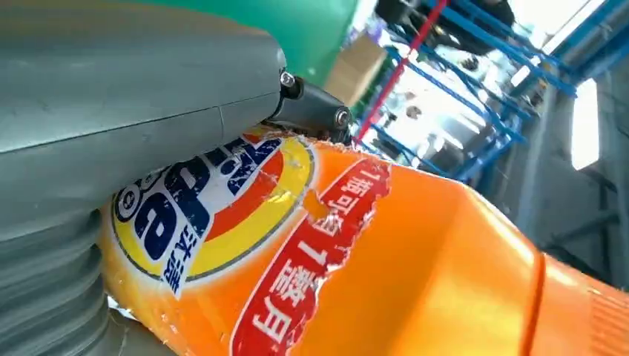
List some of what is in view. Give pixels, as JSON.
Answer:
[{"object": "bottle", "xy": [415, 252]}]

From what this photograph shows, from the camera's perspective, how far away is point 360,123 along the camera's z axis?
9.363ft
